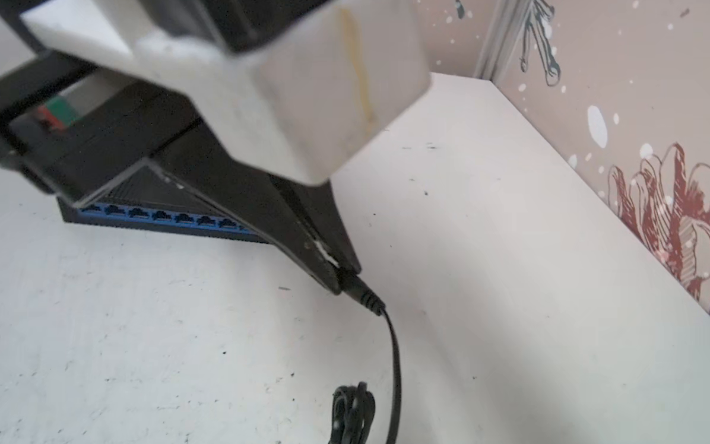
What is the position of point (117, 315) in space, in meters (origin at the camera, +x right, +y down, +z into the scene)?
(-0.142, 0.055, 0.272)

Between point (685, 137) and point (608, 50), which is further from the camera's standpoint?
point (608, 50)

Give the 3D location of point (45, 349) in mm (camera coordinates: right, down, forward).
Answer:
(-168, 68, 251)

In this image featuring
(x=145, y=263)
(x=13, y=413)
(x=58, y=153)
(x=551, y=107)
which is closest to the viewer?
(x=58, y=153)

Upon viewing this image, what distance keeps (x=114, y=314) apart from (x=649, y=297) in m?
0.455

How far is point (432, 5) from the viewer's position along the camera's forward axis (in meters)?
0.698

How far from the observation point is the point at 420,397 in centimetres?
25.3

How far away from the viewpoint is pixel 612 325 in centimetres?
32.5

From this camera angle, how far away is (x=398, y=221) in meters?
0.385

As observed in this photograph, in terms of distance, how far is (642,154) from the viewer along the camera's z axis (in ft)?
1.574

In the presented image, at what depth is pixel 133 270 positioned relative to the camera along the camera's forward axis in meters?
0.298

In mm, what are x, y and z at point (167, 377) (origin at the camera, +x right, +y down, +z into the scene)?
(-105, 85, 246)

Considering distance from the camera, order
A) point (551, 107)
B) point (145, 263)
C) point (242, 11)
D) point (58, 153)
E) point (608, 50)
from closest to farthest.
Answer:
point (242, 11) < point (58, 153) < point (145, 263) < point (608, 50) < point (551, 107)

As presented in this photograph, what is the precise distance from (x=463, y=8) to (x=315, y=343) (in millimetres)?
649

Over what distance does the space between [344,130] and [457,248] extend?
32.1 centimetres

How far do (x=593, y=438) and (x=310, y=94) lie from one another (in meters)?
0.296

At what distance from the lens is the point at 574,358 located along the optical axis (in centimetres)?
29.1

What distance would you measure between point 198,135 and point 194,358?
17.5cm

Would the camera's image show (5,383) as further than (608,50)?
No

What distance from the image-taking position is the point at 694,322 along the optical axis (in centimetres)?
34.3

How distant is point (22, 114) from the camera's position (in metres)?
0.110

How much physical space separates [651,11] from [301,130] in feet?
2.030

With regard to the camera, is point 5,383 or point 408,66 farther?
point 5,383
